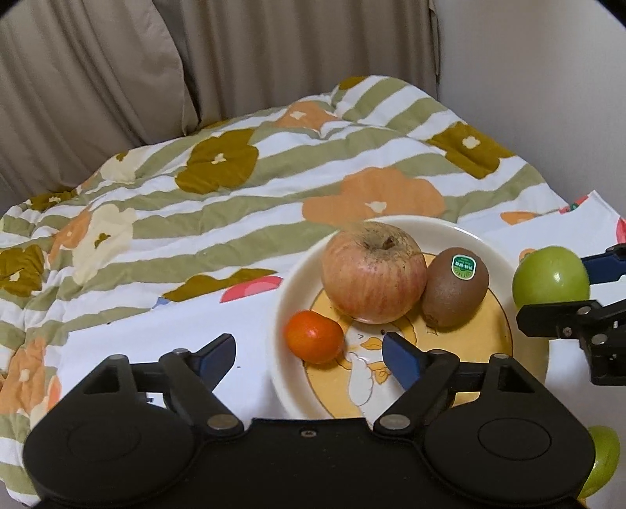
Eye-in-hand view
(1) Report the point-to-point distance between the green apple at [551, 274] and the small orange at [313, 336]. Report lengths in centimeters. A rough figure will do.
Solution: 14 centimeters.
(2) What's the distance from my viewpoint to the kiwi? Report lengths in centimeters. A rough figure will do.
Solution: 18 centimeters.
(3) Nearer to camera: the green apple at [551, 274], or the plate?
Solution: The green apple.
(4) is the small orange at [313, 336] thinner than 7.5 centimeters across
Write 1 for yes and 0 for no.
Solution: 1
